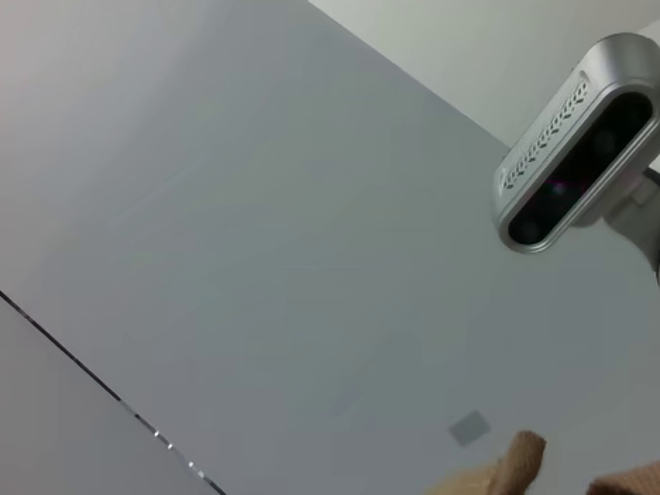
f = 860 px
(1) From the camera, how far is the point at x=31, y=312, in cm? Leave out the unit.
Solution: 83.5
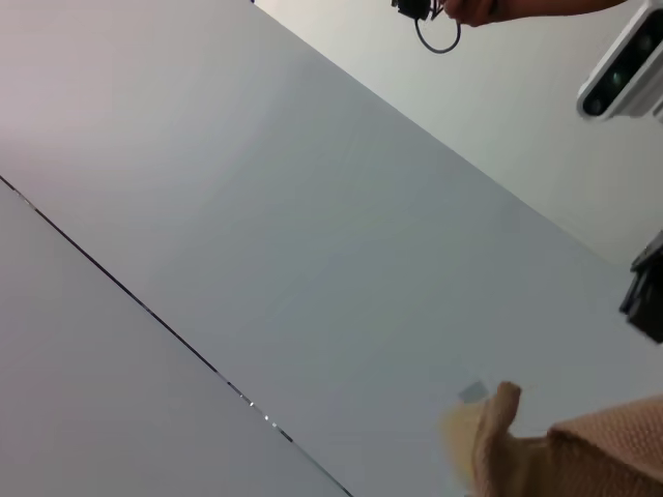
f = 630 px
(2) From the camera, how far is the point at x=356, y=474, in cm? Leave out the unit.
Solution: 76.0
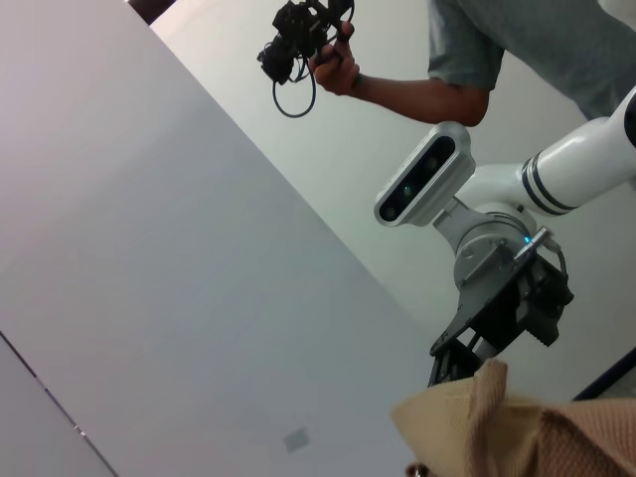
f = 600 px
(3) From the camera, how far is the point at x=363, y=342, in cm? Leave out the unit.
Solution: 73.6
